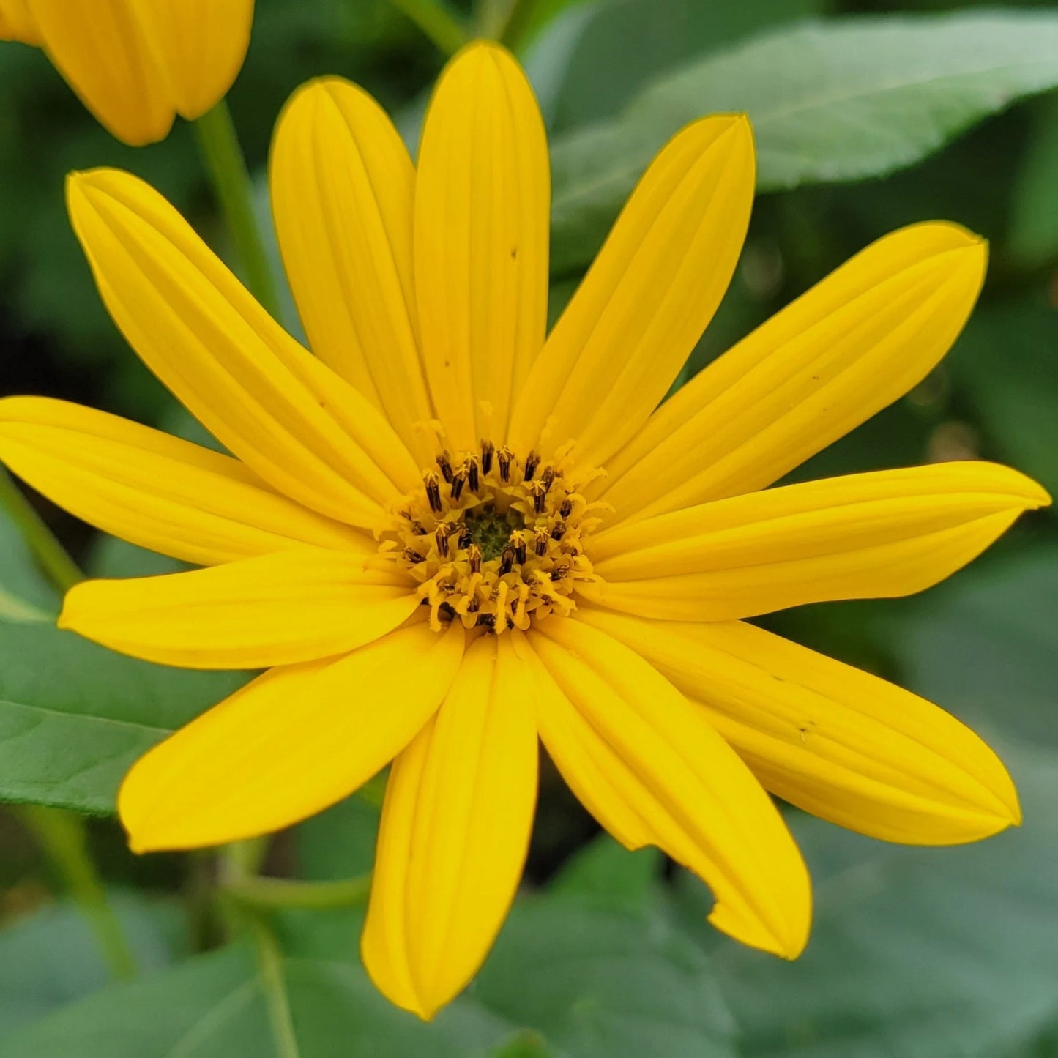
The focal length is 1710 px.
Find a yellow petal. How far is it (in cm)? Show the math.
Pixel: (829, 731)
Opposite edges: (585, 608), (1010, 823)
Size in the image = √((1010 - 585)² + (823 - 608)²) = 476 px
True size ≈ 3.5 cm
Distance from the camera = focal length · true size / size in the image = 1710 · 3.5 / 476 = 12.6 cm
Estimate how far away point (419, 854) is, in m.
0.118
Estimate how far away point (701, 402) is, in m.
0.139
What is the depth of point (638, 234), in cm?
13.6
